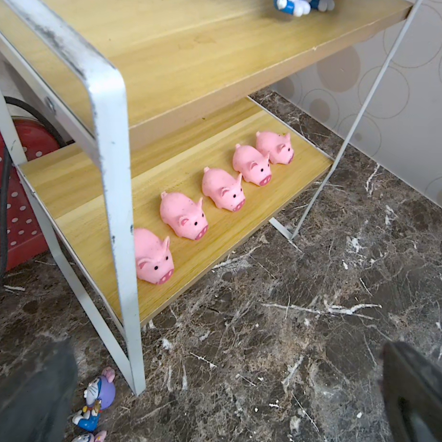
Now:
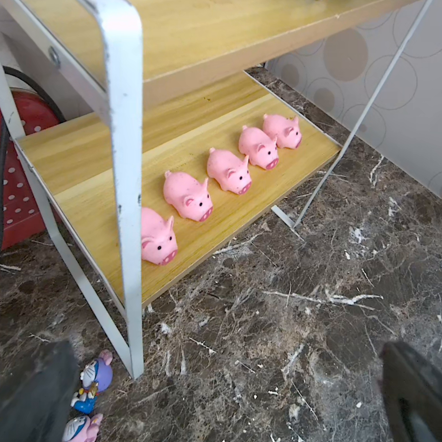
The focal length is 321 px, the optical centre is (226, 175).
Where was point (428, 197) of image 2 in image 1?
[424, 204]
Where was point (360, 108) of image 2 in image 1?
[352, 118]
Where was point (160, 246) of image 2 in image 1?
[156, 266]
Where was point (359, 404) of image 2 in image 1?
[359, 414]
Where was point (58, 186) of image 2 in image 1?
[59, 210]
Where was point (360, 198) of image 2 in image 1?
[357, 208]
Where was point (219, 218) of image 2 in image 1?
[214, 236]
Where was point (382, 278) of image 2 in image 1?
[380, 287]
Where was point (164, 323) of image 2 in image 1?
[165, 339]
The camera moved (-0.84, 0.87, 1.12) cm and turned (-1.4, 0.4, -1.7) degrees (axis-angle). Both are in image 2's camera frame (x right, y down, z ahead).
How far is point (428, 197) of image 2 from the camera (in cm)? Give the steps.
Same point in image 1: (424, 204)
Lens distortion: small
With the camera's turn undone = (424, 204) rotated by (1.4, -0.4, 1.7) degrees = (420, 202)
Shift in x = 420 - 428 = -8 px, too small to triangulate
Depth by eye ≈ 59.8 cm
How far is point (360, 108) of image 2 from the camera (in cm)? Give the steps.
Same point in image 1: (352, 118)
Lens distortion: small
With the camera's turn undone = (352, 118) rotated by (1.4, -0.4, 1.7) degrees = (352, 114)
Shift in x = 352 - 360 = -8 px, too small to triangulate
Depth by eye ≈ 72.8 cm
